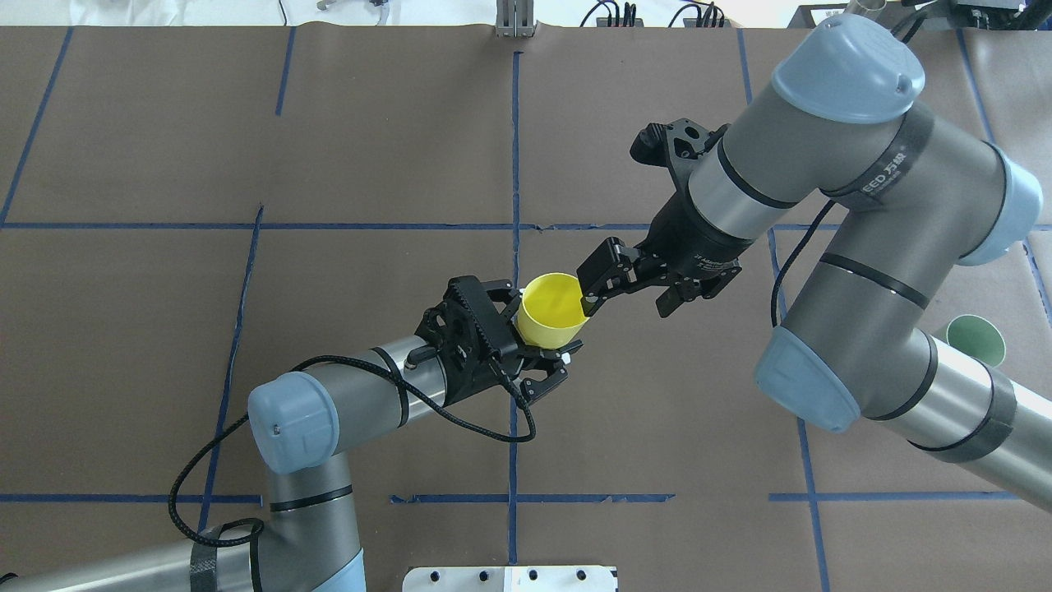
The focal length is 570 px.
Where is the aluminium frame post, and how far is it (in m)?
(514, 18), 0.991 m
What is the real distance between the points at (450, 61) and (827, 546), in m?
0.94
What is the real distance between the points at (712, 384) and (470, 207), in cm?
45.1
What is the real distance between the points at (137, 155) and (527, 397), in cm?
80.5
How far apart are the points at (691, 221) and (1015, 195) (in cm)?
20.0
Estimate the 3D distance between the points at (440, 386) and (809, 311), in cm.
30.5
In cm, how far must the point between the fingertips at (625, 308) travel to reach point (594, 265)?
10.1
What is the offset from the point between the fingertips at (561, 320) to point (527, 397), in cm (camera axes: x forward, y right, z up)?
-8.9, -3.9, -7.2
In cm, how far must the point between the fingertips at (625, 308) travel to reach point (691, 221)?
16.7
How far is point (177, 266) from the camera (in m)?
0.86
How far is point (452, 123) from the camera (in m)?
0.97
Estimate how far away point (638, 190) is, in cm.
92.7
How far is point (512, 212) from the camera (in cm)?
90.4
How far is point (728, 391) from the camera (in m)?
0.81
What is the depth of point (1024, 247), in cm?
89.1
